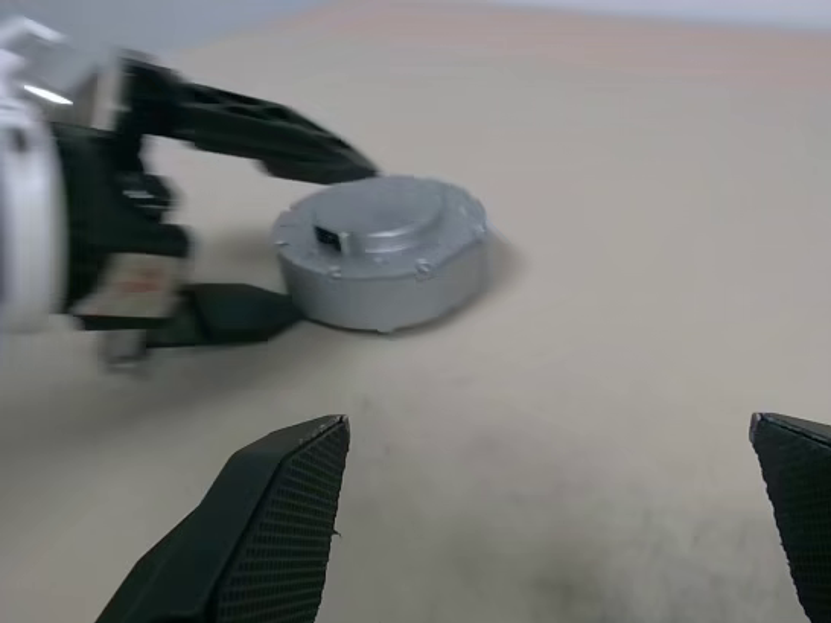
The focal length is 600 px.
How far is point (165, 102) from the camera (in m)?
0.20
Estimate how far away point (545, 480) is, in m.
0.19
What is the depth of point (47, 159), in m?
0.17
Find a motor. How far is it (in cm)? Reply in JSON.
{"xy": [385, 252], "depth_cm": 24.2}
